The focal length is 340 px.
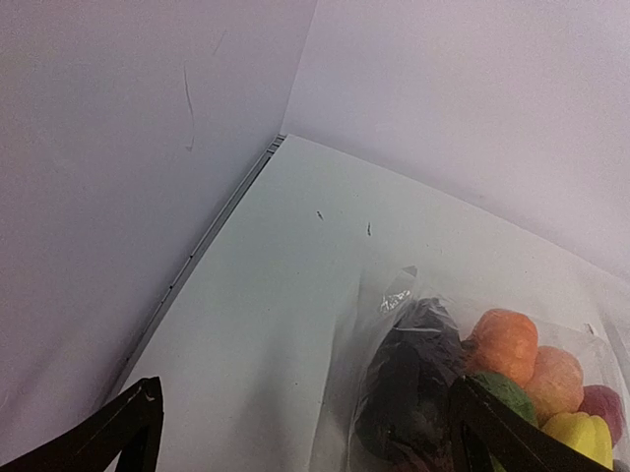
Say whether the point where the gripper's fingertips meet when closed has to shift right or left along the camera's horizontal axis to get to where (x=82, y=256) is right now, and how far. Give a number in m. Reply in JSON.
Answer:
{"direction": "left", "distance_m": 0.106}

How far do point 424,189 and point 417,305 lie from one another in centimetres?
27.7

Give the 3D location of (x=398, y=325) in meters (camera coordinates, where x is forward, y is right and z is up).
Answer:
(0.290, 0.084, -0.087)

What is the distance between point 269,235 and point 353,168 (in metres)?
0.227

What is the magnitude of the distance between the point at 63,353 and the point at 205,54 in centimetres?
19.4

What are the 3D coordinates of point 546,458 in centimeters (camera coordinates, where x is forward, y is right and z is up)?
(4.7, 5.2, -4.9)

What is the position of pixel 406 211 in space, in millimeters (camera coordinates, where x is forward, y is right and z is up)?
(466, 144, 26)

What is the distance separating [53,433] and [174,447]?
7.8 cm

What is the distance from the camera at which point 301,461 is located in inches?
7.43

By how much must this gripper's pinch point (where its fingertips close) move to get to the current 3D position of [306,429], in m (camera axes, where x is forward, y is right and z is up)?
(0.115, 0.001, -0.088)

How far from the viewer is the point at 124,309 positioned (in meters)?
0.196

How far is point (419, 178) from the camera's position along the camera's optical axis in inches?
22.63

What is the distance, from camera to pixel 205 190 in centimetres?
29.0

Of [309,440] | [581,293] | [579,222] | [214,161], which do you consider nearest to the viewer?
[309,440]

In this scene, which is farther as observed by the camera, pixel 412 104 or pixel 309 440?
pixel 412 104

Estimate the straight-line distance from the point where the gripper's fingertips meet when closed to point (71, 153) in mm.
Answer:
125

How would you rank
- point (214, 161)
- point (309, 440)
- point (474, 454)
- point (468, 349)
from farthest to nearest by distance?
point (214, 161) > point (468, 349) > point (309, 440) > point (474, 454)

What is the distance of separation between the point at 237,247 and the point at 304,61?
0.340 m

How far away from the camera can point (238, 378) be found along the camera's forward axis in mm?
226

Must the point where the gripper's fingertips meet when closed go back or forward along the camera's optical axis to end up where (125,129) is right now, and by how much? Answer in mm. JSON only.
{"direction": "forward", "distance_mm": 47}

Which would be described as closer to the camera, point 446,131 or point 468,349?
point 468,349

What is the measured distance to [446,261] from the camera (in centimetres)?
40.2

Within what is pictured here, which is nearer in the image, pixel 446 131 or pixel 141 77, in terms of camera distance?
pixel 141 77

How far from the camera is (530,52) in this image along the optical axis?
1.301 ft

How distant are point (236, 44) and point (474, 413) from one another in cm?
26.9

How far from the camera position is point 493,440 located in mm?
64

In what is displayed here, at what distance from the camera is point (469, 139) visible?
510 mm
